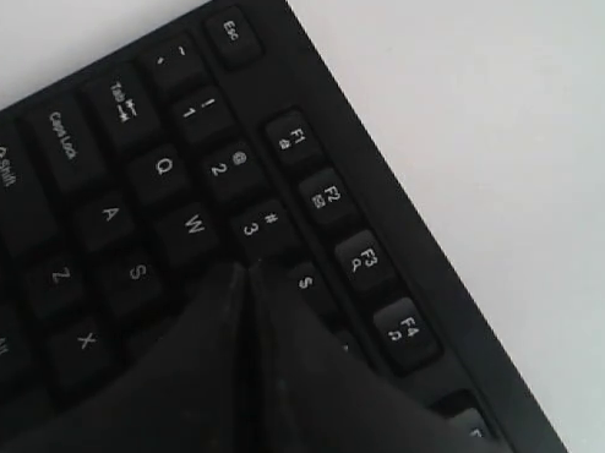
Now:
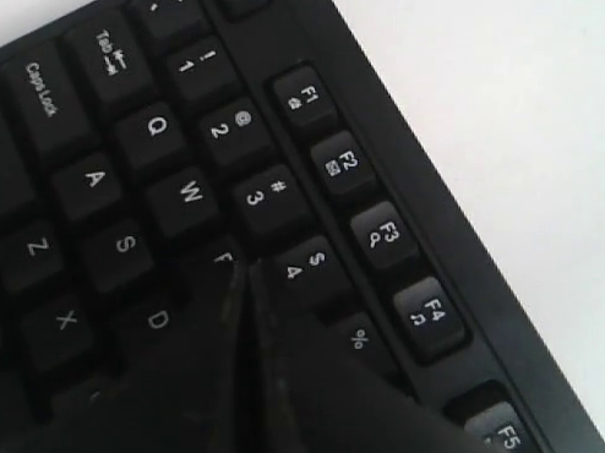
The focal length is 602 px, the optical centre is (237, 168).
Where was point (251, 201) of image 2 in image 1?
[247, 232]
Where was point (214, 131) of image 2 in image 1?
[214, 170]
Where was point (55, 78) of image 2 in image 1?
[75, 125]
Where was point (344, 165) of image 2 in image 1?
[329, 199]
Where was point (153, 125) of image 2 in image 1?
[161, 165]
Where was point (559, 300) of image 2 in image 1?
[526, 317]
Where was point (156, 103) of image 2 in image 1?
[163, 146]
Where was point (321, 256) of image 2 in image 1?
[309, 280]
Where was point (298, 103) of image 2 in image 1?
[287, 143]
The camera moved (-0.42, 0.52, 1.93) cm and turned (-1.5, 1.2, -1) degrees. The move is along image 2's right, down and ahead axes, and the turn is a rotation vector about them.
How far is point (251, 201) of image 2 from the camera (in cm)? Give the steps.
Same point in image 1: (247, 232)
Lens distortion: small
With the camera's turn undone = (247, 232) rotated by (1.5, -1.2, 1) degrees = (233, 216)
Parallax in x = 233 − 251 = -18 px
Pixels from centre = 233 − 237 = -4 px
Depth = (focal length × move right − pixels from centre × move ahead) / parallax = (602 × (-0.42) − (-4) × 1.93) / (-18) = (-252.84 − (-7.72)) / (-18) = -245.12 / (-18) = 13.6 cm
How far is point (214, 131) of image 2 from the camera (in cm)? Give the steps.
Same point in image 1: (214, 170)
Lens distortion: small
With the camera's turn undone = (214, 170) rotated by (1.5, -1.2, 1) degrees = (201, 154)
Parallax in y = 154 − 131 = 23 px
Pixels from centre = 154 − 168 = -14 px
Depth = (focal length × move down − pixels from centre × move ahead) / parallax = (602 × 0.52 − (-14) × 1.93) / 23 = (313.04 − (-27.02)) / 23 = 340.06 / 23 = 14.8 cm
